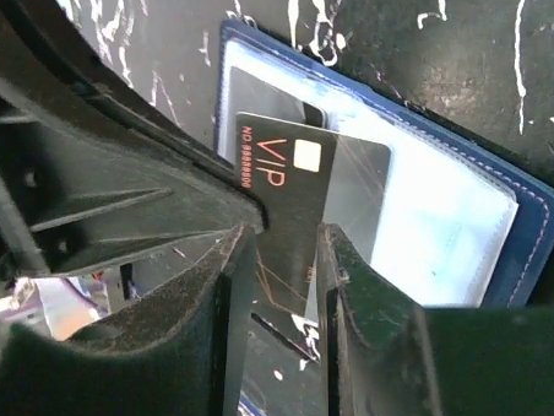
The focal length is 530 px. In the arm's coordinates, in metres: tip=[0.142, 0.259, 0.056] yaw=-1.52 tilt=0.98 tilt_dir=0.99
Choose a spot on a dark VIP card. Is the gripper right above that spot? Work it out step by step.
Dark VIP card: at (284, 150)
Where the gripper would land: (382, 195)
Offset right in the image ≈ -0.029 m
Offset up in the image ≈ 0.013 m
Image right, in the arm's axes = (cos(yaw), sin(yaw)) = (cos(-1.52), sin(-1.52)) = (0.051, -0.999)
Image up, in the arm's axes = (-sin(yaw), cos(yaw)) = (0.999, 0.051)
Move = offset right × image right + offset up × image up = -0.029 × (0.051, -0.999) + 0.013 × (0.999, 0.051) = (0.012, 0.030) m
New position = tip + move = (0.142, 0.259) + (0.012, 0.030) = (0.154, 0.289) m
Distance to move = √(0.012² + 0.030²) = 0.032 m
Lined up (within 0.02 m)? 0.032 ≥ 0.02, so no
